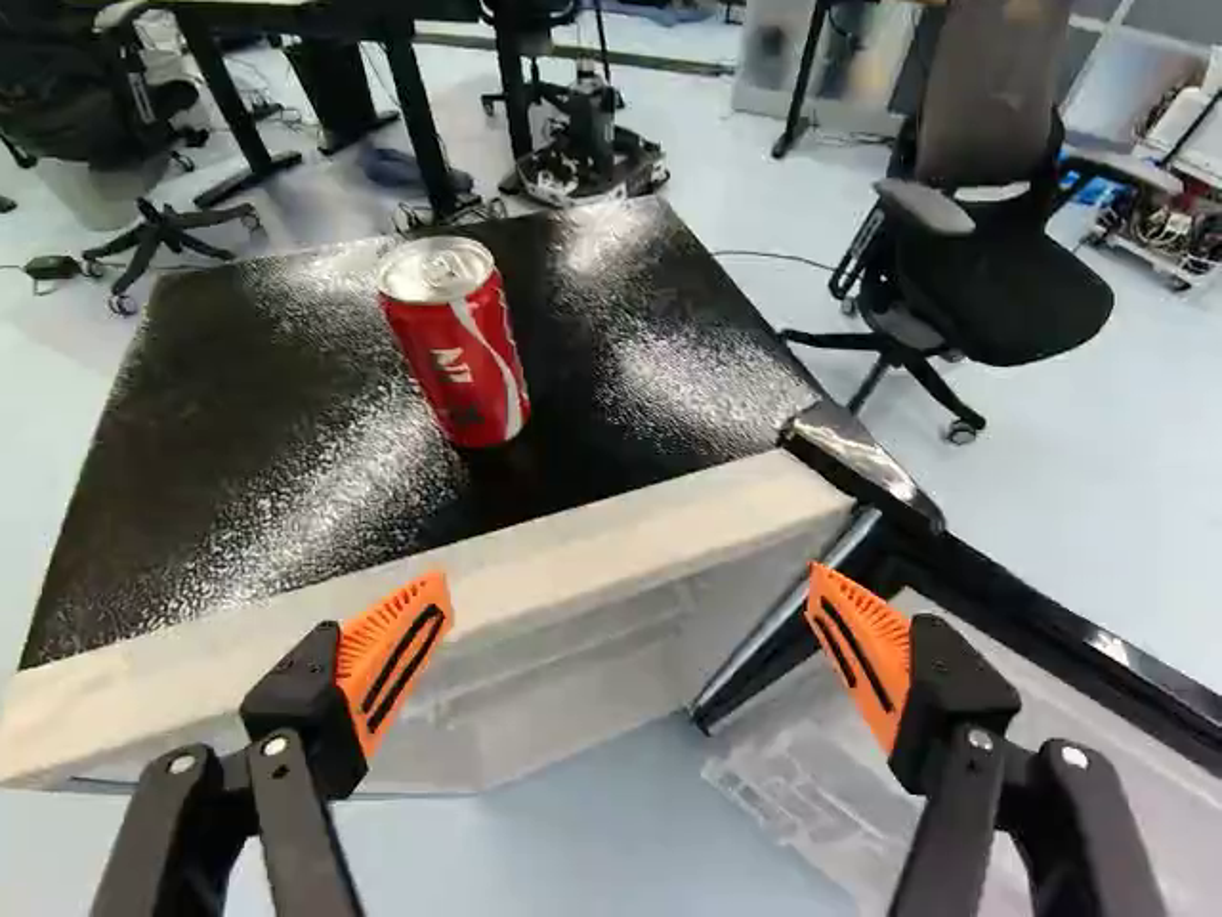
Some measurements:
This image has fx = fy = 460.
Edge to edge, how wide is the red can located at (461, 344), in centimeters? About 5.6 centimeters.
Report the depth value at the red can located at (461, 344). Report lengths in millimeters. Looks like 232 millimeters.
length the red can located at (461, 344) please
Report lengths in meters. I'd say 0.115 meters.
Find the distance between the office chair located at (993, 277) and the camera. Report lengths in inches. Somewhere near 40.9 inches.
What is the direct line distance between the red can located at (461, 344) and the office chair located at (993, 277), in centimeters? About 129.3 centimeters.
